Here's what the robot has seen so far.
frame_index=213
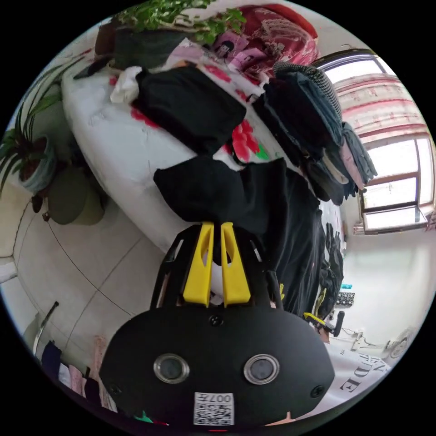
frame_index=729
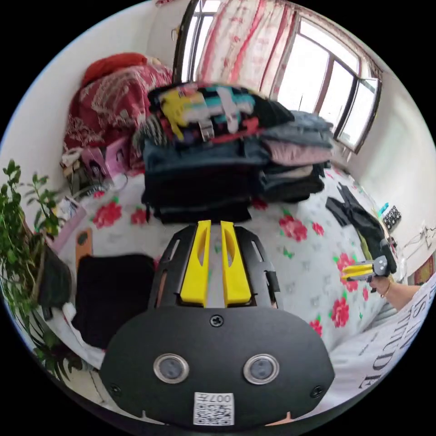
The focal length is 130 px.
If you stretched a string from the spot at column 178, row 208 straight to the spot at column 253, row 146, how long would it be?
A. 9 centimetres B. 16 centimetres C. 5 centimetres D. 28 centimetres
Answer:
D. 28 centimetres
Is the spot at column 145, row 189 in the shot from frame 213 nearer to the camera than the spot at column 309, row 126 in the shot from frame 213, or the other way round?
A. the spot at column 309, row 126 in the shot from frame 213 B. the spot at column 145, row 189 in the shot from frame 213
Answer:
B. the spot at column 145, row 189 in the shot from frame 213
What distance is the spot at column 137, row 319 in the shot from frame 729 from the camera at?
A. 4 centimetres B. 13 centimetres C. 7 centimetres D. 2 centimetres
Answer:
A. 4 centimetres
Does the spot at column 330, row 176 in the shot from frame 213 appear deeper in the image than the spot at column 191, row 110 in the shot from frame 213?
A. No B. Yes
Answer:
B. Yes
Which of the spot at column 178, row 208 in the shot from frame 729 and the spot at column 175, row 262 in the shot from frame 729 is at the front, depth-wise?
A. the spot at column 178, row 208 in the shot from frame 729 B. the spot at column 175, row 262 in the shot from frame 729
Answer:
B. the spot at column 175, row 262 in the shot from frame 729
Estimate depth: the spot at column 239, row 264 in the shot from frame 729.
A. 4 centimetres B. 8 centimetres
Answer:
B. 8 centimetres
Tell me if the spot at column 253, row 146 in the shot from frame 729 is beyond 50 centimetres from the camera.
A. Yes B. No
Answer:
B. No
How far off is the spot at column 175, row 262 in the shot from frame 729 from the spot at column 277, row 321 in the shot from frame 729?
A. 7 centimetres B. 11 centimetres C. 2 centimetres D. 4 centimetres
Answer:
A. 7 centimetres
